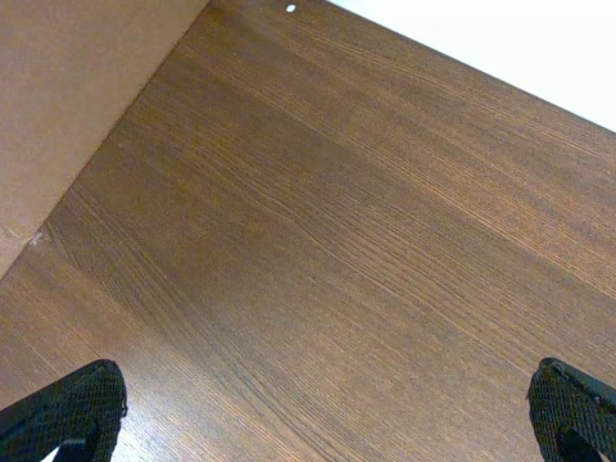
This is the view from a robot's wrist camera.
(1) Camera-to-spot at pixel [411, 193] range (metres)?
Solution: 0.426
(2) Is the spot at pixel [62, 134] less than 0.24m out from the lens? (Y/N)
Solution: N
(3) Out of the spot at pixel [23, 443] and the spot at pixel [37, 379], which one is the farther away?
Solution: spot at pixel [37, 379]
